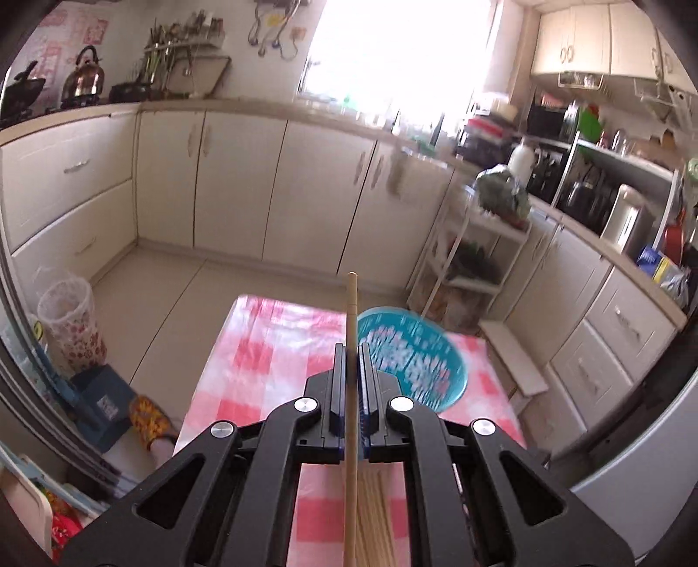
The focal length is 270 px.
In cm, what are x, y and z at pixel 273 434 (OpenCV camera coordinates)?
(-2.0, 4.1, 6.3)

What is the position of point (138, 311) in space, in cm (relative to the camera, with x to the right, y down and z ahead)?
(-85.3, 11.3, 85.1)

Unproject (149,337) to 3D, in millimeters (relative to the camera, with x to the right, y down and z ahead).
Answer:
(-730, 201, 782)

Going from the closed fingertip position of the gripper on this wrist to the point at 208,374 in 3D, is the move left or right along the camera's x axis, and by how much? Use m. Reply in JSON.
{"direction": "left", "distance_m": 0.191}

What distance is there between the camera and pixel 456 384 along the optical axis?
244 mm

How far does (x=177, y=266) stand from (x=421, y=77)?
1789 millimetres

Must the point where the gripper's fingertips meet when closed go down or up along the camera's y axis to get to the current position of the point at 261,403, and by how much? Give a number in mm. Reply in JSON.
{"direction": "down", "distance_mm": 125}

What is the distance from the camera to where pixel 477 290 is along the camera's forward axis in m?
1.199

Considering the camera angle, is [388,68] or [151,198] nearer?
[151,198]

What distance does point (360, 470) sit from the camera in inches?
10.89

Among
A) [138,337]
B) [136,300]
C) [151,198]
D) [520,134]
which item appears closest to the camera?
[138,337]

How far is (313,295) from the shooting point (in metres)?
1.282

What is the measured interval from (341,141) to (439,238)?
606 millimetres

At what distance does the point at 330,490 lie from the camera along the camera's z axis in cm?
24.5

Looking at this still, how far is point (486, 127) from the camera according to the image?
3.667 feet

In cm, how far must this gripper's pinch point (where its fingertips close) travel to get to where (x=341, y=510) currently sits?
24.3

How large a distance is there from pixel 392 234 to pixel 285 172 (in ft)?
1.834

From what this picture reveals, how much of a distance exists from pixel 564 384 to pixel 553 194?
0.923 m

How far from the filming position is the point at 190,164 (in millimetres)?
963

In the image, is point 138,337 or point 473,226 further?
point 473,226

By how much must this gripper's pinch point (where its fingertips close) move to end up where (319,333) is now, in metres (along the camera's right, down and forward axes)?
(-0.047, 0.053, 0.332)

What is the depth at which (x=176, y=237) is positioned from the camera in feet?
3.794

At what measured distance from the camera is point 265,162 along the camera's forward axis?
1.007 m

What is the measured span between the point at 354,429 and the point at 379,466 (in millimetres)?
249

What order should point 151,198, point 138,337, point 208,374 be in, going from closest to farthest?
point 208,374 → point 138,337 → point 151,198

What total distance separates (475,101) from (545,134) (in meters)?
0.481

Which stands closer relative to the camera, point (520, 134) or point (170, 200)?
point (170, 200)
